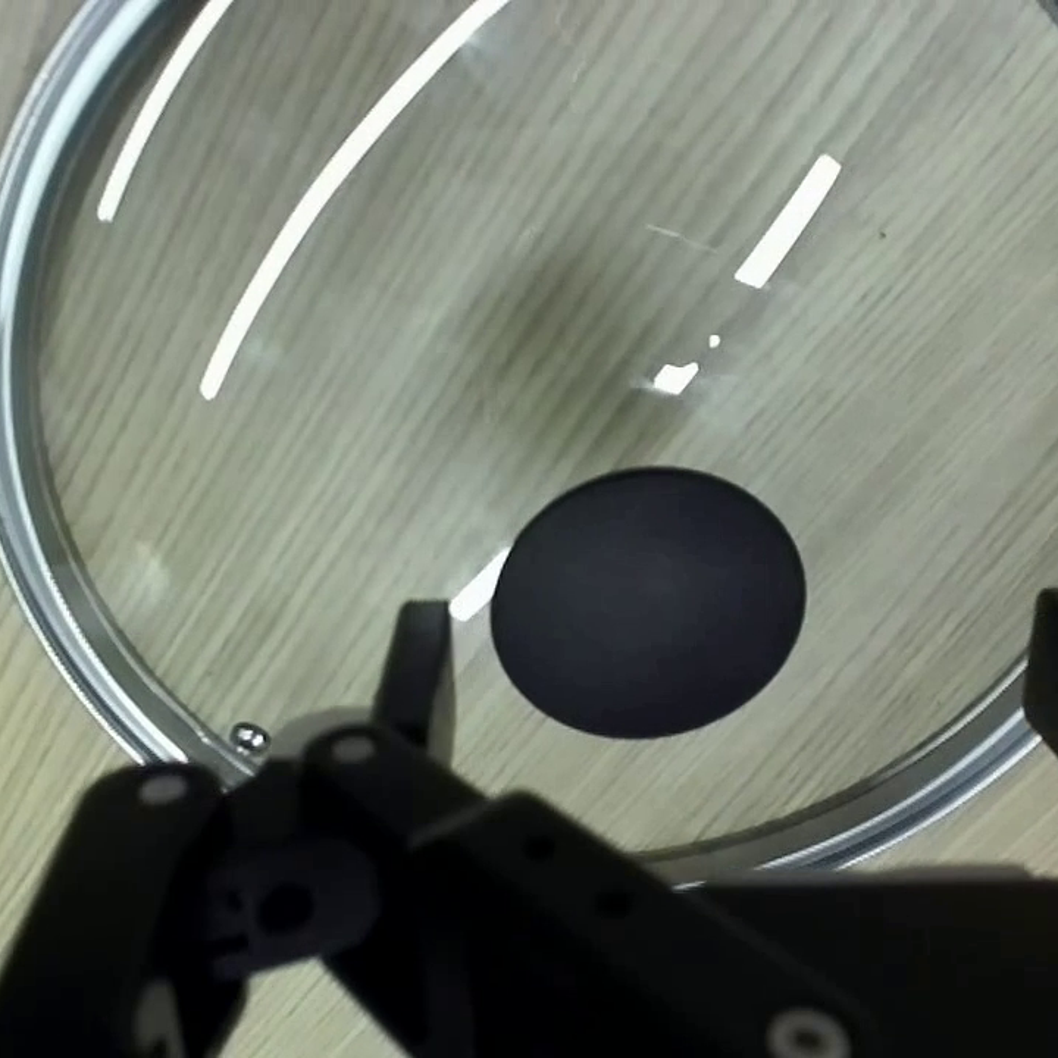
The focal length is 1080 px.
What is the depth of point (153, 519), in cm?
26.0
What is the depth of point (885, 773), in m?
0.315
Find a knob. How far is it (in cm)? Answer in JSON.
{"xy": [647, 601], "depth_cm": 19.3}
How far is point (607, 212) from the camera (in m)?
0.231
